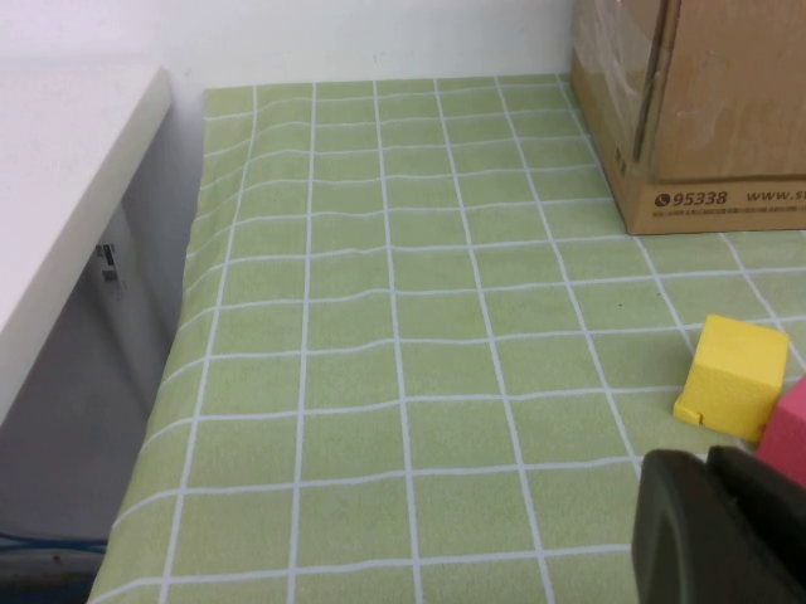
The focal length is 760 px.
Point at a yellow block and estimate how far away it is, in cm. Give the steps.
Position in the image: (733, 379)
Opposite edges: (717, 430), (752, 325)
Size in pixels = √((752 - 717)² + (430 - 325)²) = 111 px
Actual size ≈ 5.1 cm
Distance from the camera = focal length × actual size / size in pixels = 760 × 5.1 / 111 = 34.9 cm
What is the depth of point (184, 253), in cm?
75.2
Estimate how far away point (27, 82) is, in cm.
60.1
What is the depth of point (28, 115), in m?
0.558
